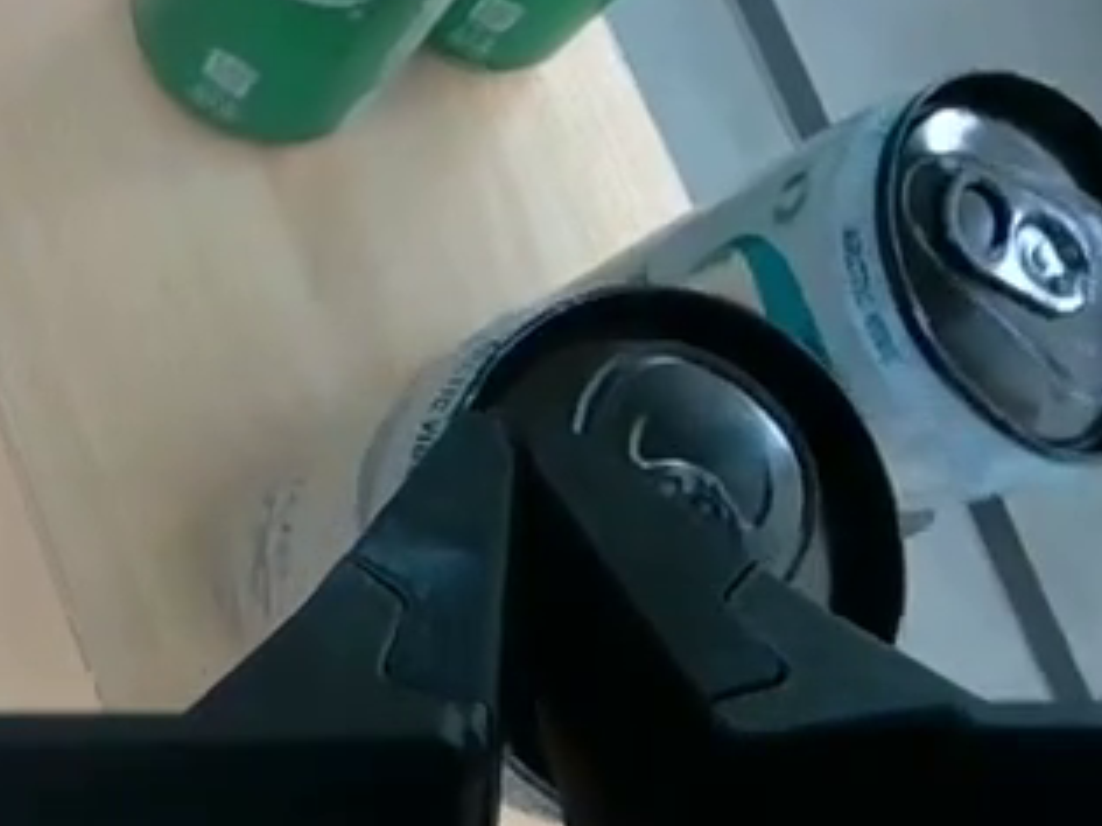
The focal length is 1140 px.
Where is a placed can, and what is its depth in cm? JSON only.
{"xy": [946, 243], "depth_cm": 14.3}
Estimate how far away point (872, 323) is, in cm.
13.9
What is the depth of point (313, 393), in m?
0.269
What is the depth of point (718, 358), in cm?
12.1
